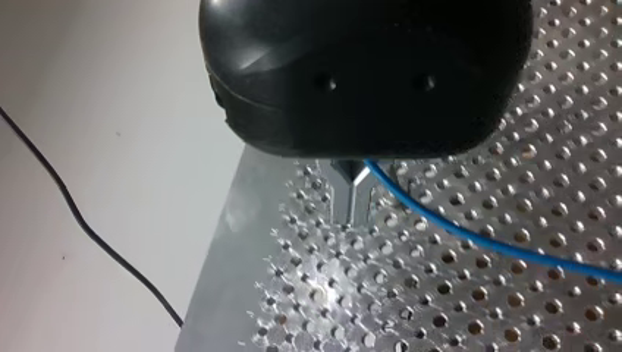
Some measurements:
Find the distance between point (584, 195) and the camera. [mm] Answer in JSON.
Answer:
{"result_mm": 276}
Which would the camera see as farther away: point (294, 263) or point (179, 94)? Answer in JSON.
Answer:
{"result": "point (179, 94)"}
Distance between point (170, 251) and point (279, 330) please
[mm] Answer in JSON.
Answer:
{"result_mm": 116}
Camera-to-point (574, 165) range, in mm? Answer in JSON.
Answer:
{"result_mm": 285}
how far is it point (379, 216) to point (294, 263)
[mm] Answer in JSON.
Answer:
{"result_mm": 69}
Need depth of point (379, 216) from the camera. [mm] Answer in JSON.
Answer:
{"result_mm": 310}
